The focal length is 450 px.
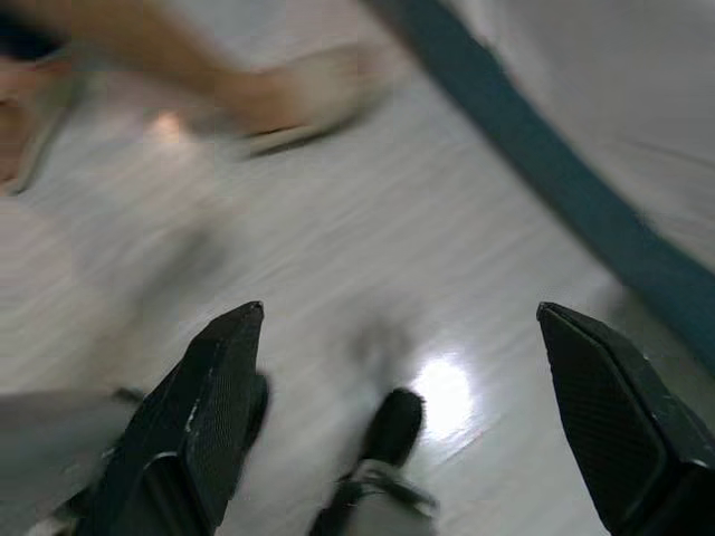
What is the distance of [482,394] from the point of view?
1.988ft

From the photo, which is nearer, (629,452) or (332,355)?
(629,452)

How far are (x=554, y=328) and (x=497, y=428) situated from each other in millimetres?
549

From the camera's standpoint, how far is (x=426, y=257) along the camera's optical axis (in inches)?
25.69

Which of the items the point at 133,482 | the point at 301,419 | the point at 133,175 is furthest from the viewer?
the point at 133,175

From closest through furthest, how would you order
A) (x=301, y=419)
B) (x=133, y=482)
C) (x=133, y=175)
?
(x=133, y=482)
(x=301, y=419)
(x=133, y=175)

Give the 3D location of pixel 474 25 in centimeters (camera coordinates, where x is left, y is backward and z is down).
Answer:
(-12.9, -48.8, -25.8)

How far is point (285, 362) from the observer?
25.19 inches

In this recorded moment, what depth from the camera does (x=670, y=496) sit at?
67 millimetres

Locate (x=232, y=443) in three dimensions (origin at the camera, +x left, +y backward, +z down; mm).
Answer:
(23, -86, 35)

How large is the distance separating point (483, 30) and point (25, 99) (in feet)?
2.596

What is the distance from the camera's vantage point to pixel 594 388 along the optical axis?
0.274 feet

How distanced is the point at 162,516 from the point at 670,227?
476 mm

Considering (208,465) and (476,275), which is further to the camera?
(476,275)

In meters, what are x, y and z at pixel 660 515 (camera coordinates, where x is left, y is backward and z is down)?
(-0.046, -0.068, 0.038)

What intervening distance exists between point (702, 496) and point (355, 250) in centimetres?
60.8

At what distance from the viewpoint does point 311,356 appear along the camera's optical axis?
25.12 inches

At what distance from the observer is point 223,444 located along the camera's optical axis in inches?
3.19

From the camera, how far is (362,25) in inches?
31.82

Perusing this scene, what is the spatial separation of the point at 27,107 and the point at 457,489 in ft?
3.080

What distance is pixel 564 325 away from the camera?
9.9 cm

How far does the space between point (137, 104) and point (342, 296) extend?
0.526 m

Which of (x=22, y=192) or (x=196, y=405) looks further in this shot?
(x=22, y=192)
